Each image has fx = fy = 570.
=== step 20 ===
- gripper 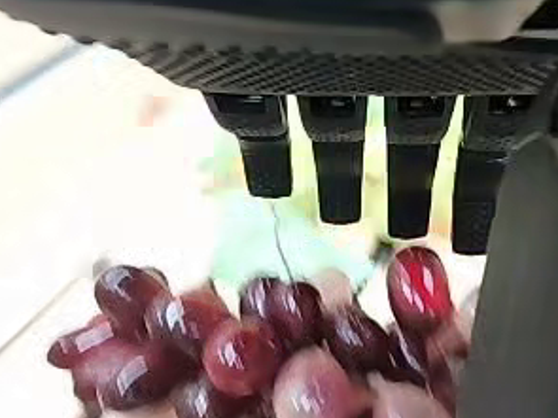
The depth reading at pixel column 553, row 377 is 6.1 centimeters.
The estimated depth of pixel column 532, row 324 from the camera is 6.4 centimeters.
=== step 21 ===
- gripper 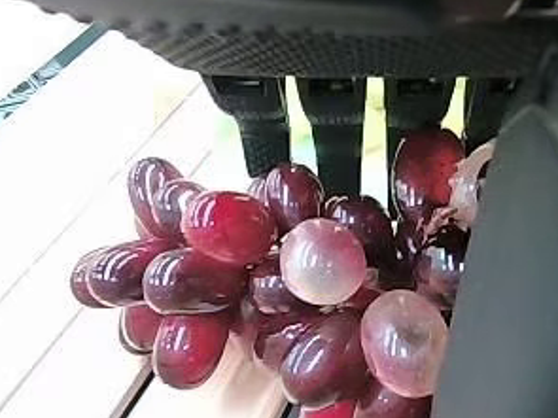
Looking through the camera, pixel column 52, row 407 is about 18.6 centimeters away.
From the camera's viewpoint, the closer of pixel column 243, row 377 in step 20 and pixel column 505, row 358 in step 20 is pixel column 505, row 358 in step 20.
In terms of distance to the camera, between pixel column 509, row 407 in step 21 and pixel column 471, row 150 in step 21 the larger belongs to pixel column 471, row 150 in step 21.
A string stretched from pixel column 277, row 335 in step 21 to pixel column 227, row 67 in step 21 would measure 9.3 centimeters.
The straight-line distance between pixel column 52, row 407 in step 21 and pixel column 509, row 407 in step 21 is 16.3 centimeters.
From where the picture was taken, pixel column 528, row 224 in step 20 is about 6.6 centimeters away.
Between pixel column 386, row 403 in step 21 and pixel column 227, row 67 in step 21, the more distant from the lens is pixel column 386, row 403 in step 21.
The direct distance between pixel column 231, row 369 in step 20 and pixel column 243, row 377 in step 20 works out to 0.4 centimeters.
